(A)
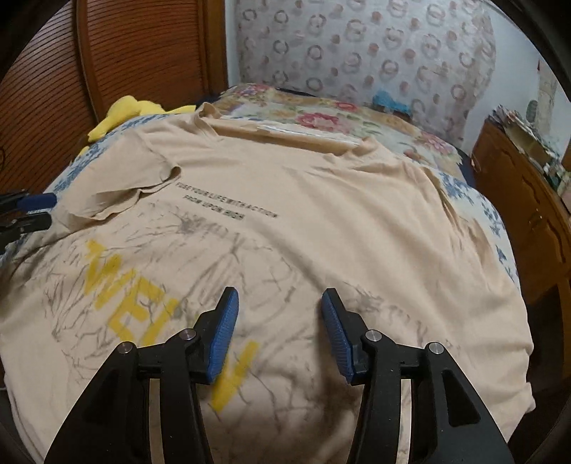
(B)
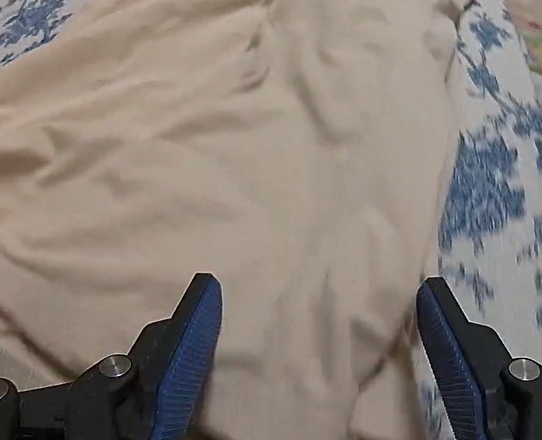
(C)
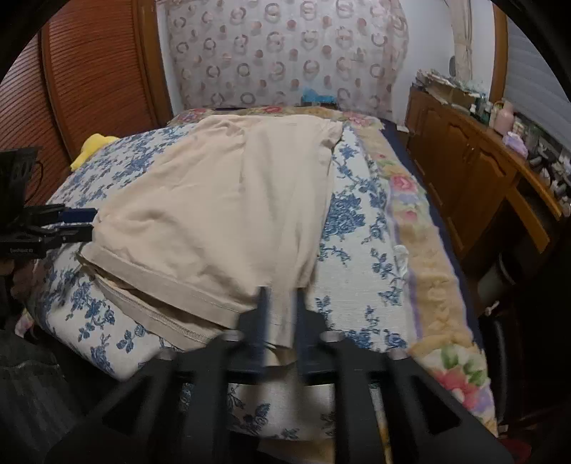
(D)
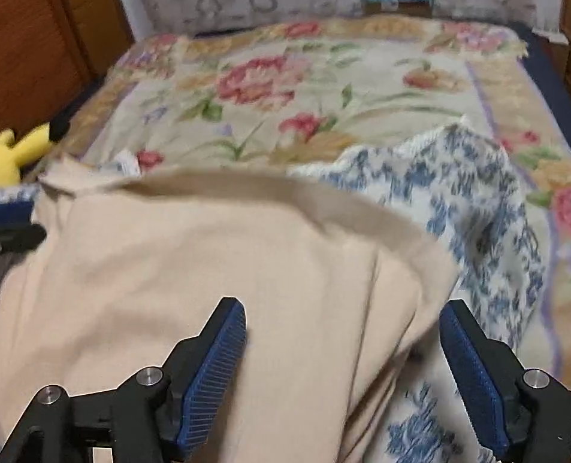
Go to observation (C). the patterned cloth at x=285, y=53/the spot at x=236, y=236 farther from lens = the patterned cloth at x=285, y=53
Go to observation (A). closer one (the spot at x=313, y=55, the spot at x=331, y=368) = the spot at x=331, y=368
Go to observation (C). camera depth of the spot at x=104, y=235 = 0.158 meters
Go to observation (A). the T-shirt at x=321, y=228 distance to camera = 0.159 meters
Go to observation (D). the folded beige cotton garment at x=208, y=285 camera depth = 0.152 meters
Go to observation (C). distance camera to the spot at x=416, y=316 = 0.378 meters
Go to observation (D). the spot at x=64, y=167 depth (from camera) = 0.229 meters
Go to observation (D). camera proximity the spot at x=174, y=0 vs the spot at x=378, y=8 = the spot at x=378, y=8
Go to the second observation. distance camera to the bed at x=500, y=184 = 0.174 meters
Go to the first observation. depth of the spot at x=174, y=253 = 0.145 meters
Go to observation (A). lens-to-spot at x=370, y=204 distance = 0.175 meters
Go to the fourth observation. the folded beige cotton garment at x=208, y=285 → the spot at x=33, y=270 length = 0.124 meters
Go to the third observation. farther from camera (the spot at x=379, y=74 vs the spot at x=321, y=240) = the spot at x=379, y=74
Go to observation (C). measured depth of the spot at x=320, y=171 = 0.230 meters
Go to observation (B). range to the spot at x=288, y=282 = 0.138 meters
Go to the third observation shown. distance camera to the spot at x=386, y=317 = 0.136 meters
